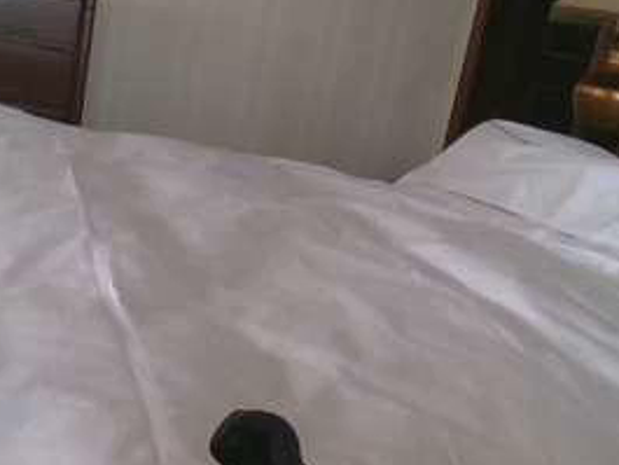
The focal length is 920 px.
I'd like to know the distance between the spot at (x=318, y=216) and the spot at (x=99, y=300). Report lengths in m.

0.51 m

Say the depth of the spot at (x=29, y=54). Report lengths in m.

2.86 m

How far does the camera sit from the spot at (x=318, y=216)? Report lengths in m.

1.10 m

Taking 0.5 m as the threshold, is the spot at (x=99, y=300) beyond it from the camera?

yes

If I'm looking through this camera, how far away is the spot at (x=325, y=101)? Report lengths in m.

3.75 m

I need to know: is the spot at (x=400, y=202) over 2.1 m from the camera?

no

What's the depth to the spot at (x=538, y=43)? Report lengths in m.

3.78 m

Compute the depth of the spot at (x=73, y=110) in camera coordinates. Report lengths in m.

2.95 m

